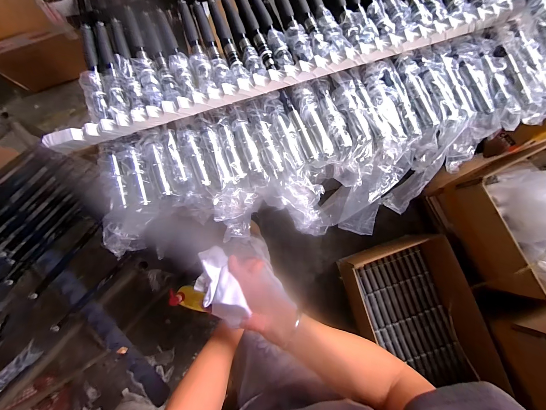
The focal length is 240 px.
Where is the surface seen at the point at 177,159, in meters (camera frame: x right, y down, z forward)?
(-0.178, -0.085, 0.445)

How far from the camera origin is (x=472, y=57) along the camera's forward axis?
45.8cm

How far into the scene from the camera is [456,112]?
1.466ft

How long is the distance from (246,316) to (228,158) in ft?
0.901

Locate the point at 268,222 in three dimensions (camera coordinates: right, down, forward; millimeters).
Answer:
(-18, 77, 1028)

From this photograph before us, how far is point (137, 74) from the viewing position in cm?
46.5

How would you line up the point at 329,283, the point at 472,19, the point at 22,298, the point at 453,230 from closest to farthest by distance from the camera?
the point at 472,19 → the point at 22,298 → the point at 453,230 → the point at 329,283

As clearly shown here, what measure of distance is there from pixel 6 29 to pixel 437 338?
1.911 m

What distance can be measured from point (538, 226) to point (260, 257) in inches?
32.18

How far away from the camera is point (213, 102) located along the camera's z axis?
43.1cm

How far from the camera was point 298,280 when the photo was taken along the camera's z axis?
102.0 centimetres

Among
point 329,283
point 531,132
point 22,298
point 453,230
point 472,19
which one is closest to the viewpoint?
point 472,19

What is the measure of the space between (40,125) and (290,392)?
4.444ft

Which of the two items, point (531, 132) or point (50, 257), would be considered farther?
point (531, 132)

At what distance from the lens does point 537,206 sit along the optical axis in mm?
703

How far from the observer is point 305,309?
3.262ft

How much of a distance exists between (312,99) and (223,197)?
0.251 m

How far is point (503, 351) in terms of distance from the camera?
743 mm

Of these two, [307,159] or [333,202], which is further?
[333,202]

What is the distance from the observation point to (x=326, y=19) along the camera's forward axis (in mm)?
485

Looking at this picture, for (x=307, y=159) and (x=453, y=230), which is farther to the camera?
(x=453, y=230)

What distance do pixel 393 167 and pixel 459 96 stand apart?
0.176 meters

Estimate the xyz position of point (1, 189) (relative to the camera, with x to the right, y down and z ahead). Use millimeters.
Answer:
(-611, -35, 538)
